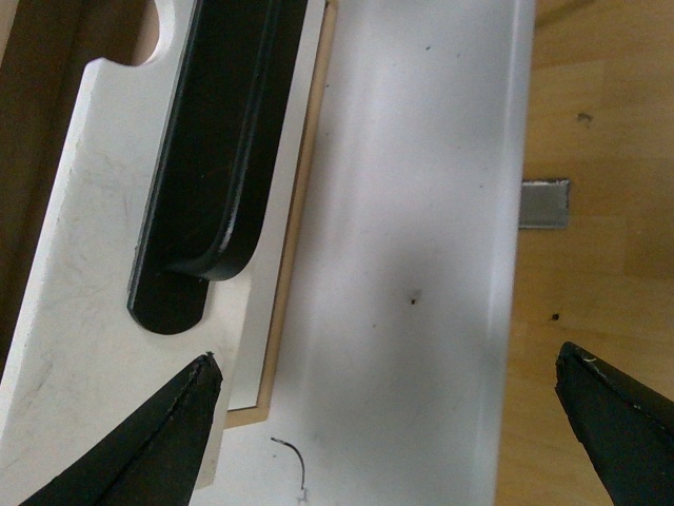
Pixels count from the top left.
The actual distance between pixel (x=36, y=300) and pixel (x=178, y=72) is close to 0.081 metres.
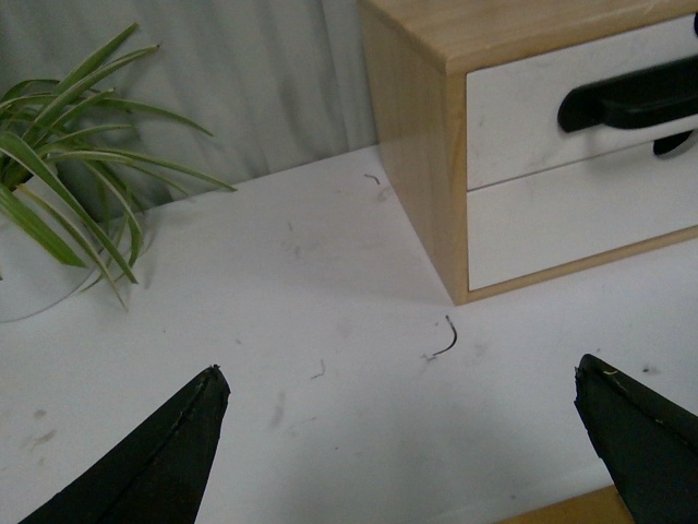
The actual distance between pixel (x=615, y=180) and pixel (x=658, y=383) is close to 0.144 metres.
